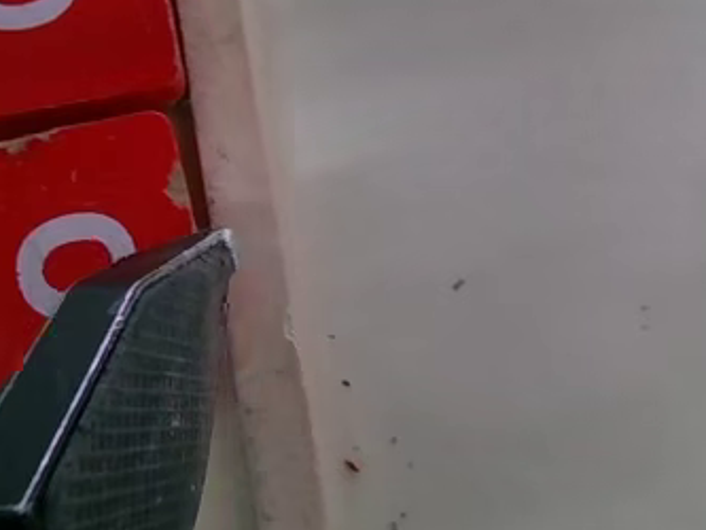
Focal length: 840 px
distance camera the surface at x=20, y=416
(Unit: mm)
66 mm.
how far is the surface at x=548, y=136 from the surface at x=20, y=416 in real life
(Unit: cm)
8.7 cm.
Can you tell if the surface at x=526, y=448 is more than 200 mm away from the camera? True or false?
False.
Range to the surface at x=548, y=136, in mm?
126 mm.
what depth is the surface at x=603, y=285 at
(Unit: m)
0.123 m.
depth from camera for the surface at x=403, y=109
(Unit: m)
0.124 m.
